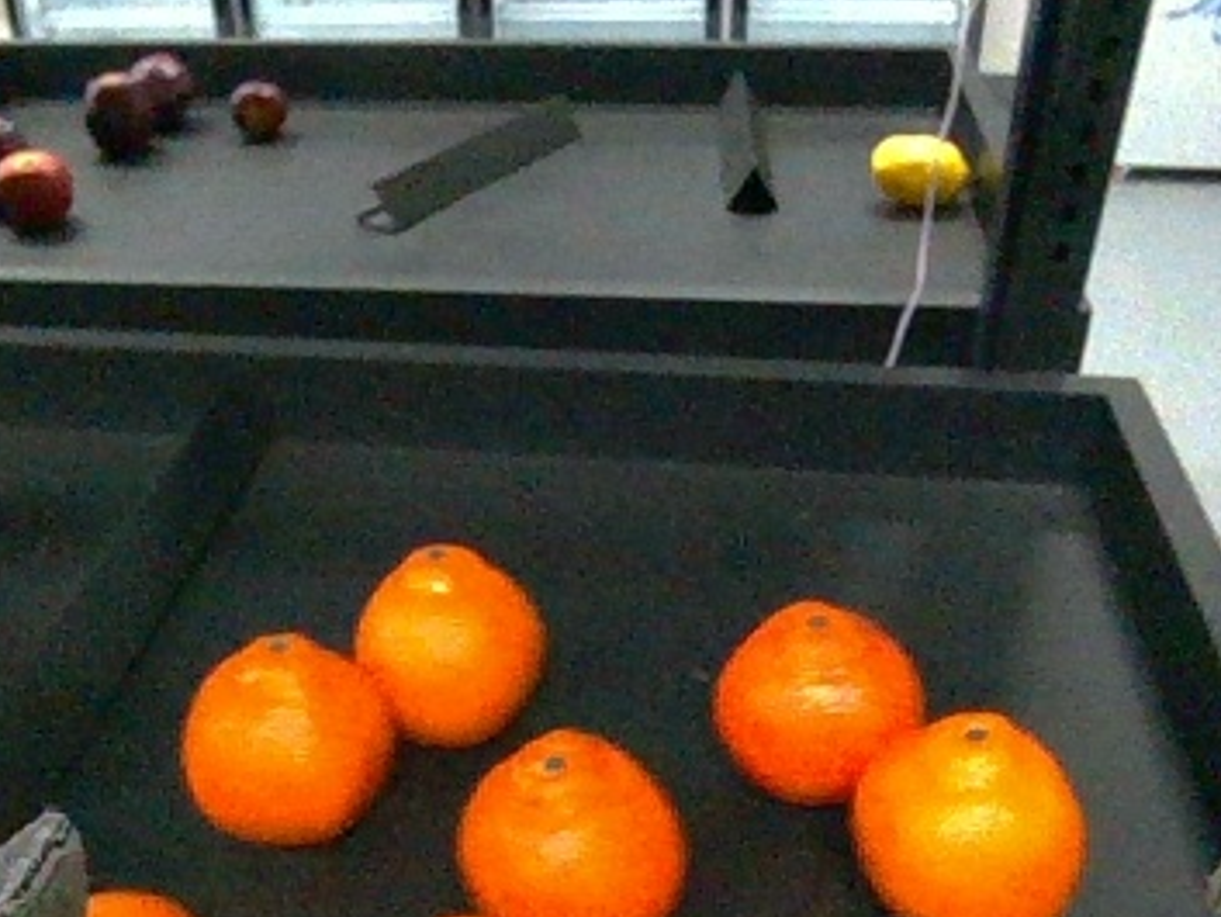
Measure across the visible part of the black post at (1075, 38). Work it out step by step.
Real span ≈ 6.4 cm
Edges: (1032, 29), (1137, 52)
Span in pixels = √((1137 - 1032)² + (52 - 29)²) = 107 px
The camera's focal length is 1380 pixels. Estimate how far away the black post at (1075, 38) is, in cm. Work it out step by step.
Distance = focal length × real span / span in pixels = 1380 × 6.4 / 107 = 82.5 cm
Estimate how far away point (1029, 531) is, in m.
0.865
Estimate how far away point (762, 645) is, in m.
0.656
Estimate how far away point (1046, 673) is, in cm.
74.6
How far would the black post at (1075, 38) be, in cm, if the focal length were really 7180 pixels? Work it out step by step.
Distance = focal length × real span / span in pixels = 7180 × 6.4 / 107 = 429.5 cm
